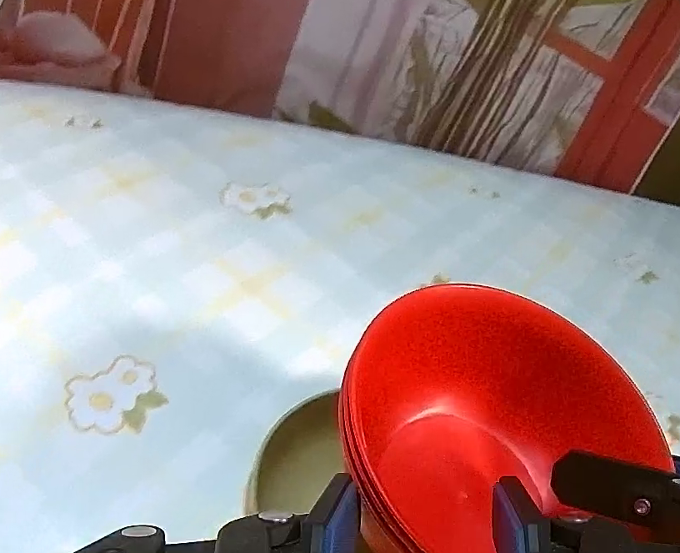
Question: How far is point x=8, y=140 from where the picture was taken?
Options: 37.1 cm | 73.8 cm
Answer: 37.1 cm

Question: Report the point-to-point distance between point x=8, y=140 and point x=300, y=97.
Options: 39.0 cm | 27.3 cm
Answer: 27.3 cm

Question: What's farther from the viewpoint: point x=300, y=97 or point x=654, y=164?
Options: point x=300, y=97 | point x=654, y=164
Answer: point x=654, y=164

Question: When you look at this photo, can you tell me which of the two, point x=112, y=390 or point x=140, y=34, is positioned farther away from the camera that took it?
Options: point x=140, y=34 | point x=112, y=390
Answer: point x=140, y=34

Question: Which is further off, point x=200, y=343 or point x=549, y=289?
Options: point x=549, y=289 | point x=200, y=343
Answer: point x=549, y=289

